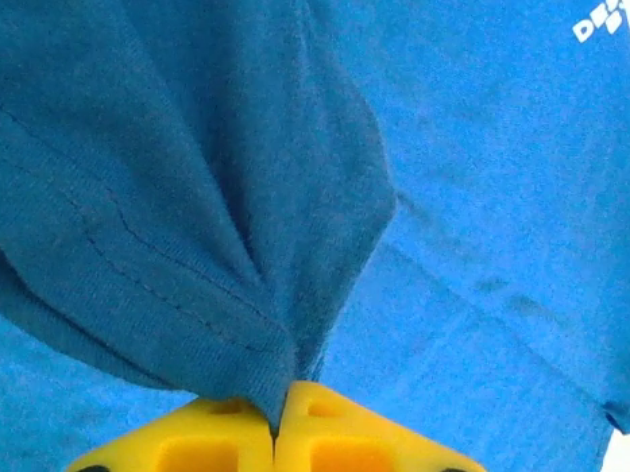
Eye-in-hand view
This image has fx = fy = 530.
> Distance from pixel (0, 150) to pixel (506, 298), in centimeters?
21.2 cm.
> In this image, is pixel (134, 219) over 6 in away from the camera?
Nope.
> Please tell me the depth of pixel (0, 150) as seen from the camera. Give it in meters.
0.081 m.
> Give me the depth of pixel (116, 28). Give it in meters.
0.088 m.
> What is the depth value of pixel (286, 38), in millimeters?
101 mm.
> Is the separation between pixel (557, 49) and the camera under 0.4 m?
Yep.
